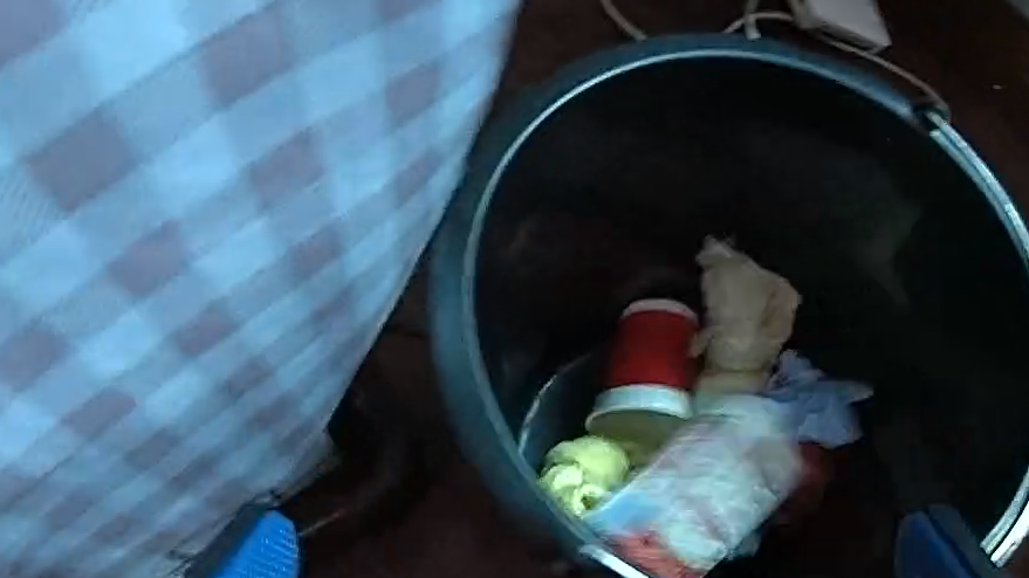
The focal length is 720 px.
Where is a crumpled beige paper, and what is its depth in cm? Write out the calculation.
Position in the image: (746, 303)
Edges: (704, 318), (797, 318)
Apparent span = 797 - 704 = 93 px
Physical span ~ 5.3 cm
Distance = focal length * physical span / apparent span = 720 * 5.3 / 93 = 41.0 cm
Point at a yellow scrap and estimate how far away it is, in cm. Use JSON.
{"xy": [576, 473], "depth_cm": 38.4}
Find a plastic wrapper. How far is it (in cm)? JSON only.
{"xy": [706, 477], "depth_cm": 34.7}
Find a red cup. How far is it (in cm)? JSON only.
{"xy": [645, 352], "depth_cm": 41.2}
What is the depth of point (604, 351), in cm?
44.7
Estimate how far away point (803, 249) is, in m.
0.366
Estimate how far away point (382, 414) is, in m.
0.347
